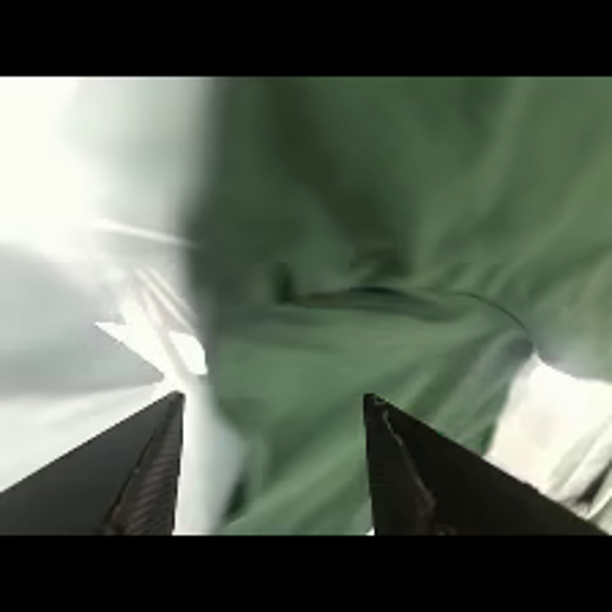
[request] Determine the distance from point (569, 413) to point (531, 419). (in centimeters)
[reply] Somewhere around 6.0 cm.
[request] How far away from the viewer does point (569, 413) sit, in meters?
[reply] It's roughly 0.441 m from the lens.
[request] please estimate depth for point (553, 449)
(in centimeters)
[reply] The camera is 47.1 cm from point (553, 449).
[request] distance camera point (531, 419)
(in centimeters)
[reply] Depth: 39.9 cm.
